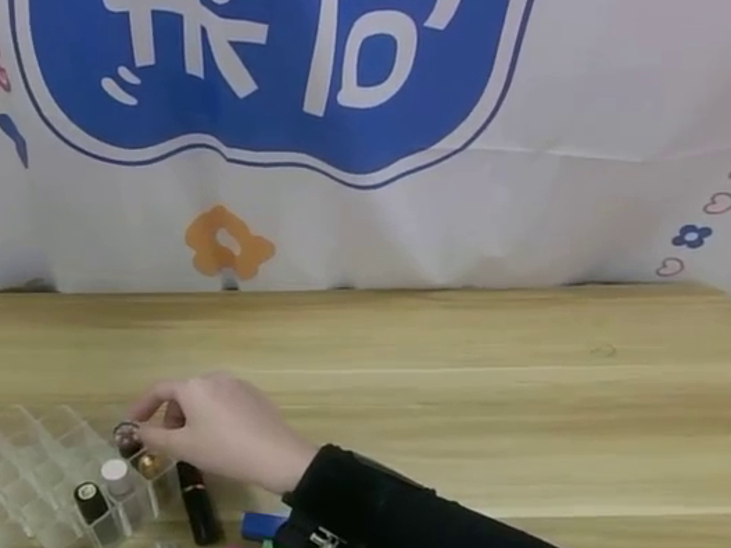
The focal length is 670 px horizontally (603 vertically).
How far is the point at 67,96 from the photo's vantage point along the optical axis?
516mm

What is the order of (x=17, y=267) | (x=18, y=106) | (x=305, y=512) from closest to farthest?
(x=305, y=512) < (x=18, y=106) < (x=17, y=267)

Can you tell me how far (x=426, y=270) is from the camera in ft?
2.413

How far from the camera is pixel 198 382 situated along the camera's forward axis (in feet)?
1.446

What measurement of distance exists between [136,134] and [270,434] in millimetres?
313

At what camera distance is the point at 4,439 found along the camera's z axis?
48.9 cm

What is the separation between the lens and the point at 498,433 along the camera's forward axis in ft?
1.981

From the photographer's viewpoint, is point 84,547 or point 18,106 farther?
point 18,106

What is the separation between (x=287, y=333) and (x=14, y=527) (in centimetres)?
31.3

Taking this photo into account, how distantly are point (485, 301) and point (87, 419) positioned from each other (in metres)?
0.446

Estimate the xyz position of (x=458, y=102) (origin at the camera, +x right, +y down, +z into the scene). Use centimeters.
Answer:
(7.3, -15.6, 60.4)

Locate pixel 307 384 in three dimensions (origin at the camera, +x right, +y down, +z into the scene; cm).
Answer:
(-5.2, 11.2, 60.3)

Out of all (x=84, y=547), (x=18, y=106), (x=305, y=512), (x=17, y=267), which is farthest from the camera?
(x=17, y=267)

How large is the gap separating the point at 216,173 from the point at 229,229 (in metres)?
0.079

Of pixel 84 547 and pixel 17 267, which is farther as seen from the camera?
pixel 17 267

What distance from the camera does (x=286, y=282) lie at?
720 millimetres

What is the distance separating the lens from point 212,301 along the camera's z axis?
0.689 metres

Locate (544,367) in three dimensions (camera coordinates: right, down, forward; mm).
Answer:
(170, 102, 682)

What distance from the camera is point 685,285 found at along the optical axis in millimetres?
827

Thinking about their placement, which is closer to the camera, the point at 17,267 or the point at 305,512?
the point at 305,512

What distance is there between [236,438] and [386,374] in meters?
0.244

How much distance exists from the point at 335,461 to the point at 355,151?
0.311m

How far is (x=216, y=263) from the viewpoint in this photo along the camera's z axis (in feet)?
2.279
